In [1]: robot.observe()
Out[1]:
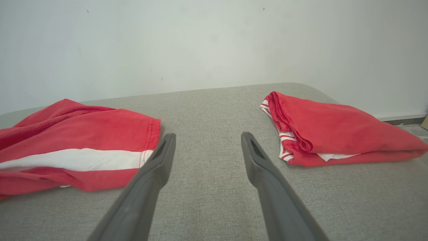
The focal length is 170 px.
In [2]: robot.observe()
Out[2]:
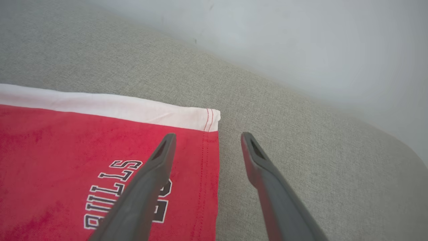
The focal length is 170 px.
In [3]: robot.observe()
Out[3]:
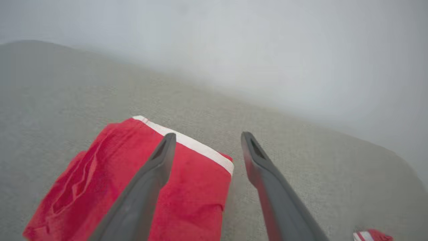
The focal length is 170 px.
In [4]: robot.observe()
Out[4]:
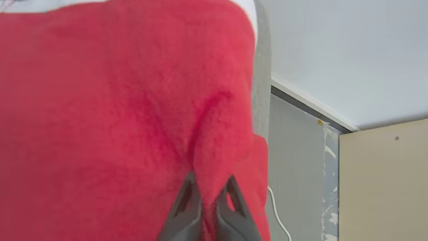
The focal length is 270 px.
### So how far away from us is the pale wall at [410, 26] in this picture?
About 56.2cm

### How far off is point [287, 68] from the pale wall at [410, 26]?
About 27.7cm

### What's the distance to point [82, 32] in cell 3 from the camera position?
About 51.0cm

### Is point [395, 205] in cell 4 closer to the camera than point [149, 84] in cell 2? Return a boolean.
False

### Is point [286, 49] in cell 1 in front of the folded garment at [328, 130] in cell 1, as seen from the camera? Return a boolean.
False

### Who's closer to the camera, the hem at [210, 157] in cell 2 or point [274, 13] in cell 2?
The hem at [210, 157] in cell 2

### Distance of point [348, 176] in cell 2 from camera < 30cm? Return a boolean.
True

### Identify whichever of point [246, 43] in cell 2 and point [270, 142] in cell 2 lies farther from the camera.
Point [246, 43] in cell 2

